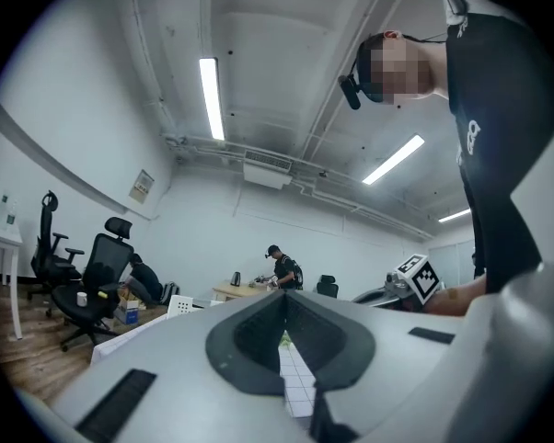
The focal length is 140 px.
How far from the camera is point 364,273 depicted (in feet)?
10.01

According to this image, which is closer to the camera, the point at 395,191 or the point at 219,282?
the point at 219,282

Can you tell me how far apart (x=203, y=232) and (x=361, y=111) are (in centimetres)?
373.4

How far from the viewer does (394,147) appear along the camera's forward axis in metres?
2.11

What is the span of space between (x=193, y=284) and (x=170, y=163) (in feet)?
9.26

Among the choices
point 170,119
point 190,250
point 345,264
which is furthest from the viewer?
point 345,264

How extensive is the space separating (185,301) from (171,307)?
63 millimetres

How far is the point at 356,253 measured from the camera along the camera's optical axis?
3.17 m

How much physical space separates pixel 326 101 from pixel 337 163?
166.7 cm

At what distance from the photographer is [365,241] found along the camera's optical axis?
332.0 centimetres

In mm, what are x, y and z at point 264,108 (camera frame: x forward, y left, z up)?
(1980, 219, 1914)

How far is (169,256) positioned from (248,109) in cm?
323.9

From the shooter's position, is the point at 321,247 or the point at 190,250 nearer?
the point at 190,250

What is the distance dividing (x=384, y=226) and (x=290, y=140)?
3637 mm

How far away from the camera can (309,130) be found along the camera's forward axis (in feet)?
7.25

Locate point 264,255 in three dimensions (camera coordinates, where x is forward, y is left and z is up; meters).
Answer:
(2.829, 0.259, -0.718)

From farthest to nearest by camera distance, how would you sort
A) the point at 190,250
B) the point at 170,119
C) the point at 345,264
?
the point at 345,264
the point at 190,250
the point at 170,119

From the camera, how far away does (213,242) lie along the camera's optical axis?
8.970 ft

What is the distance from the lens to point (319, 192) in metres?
2.78

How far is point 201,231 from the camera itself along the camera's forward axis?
275.8 cm

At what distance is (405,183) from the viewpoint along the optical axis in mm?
2877

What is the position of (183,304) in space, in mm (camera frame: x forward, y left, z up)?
(464, 389, -344)

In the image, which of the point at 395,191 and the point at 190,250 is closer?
the point at 190,250
